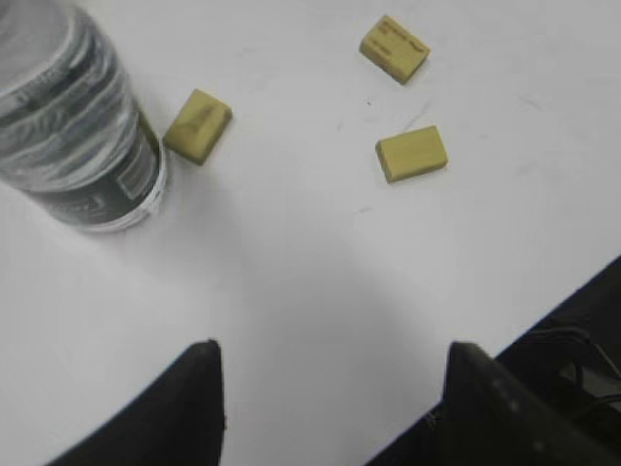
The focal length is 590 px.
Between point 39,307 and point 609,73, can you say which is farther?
point 609,73

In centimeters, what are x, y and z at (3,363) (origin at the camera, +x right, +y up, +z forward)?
(-13.7, -5.8, 26.9)

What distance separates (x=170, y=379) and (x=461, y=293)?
21.6cm

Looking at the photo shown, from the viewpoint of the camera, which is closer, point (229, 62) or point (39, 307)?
point (39, 307)

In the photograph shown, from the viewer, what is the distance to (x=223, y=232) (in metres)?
0.289

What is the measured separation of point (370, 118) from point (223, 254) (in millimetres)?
103

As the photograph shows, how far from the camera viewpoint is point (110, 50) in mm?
192

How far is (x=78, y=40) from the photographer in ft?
0.562

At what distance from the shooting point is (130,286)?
28.0cm

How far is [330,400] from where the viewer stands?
10.93 inches

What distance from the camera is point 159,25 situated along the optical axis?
1.006 ft

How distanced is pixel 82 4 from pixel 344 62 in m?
0.137

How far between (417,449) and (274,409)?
0.238 feet

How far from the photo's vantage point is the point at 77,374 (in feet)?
0.889

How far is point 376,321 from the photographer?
11.27 inches

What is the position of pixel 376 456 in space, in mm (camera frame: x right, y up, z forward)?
(31, -104, 278)

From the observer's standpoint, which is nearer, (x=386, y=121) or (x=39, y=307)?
(x=39, y=307)

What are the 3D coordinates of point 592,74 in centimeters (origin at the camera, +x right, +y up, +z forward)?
(15.3, 8.6, 32.1)

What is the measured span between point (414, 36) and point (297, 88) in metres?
0.066

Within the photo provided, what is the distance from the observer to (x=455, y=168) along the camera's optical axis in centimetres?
30.5

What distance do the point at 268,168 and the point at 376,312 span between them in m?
0.089
